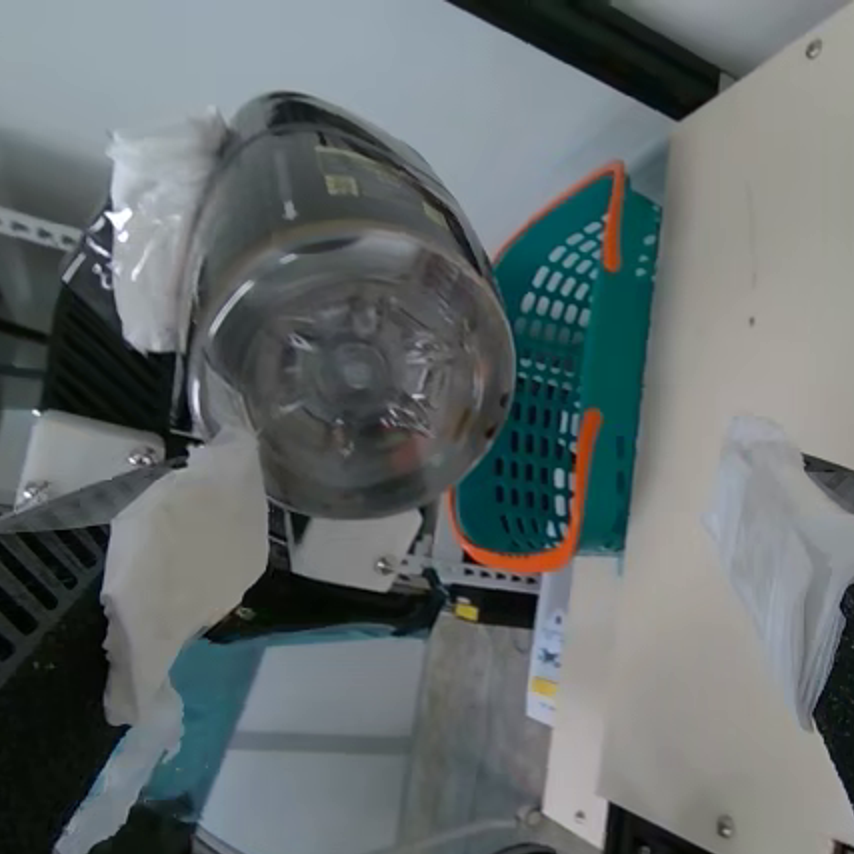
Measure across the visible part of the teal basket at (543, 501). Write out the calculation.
Real size: about 38.9 cm
Edges: (533, 572), (575, 188)
Size in pixels = sqrt((575 - 533)^2 + (572 - 188)^2) = 386 px
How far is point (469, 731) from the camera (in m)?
2.433
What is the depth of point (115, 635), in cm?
8.3
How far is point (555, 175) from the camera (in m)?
0.922
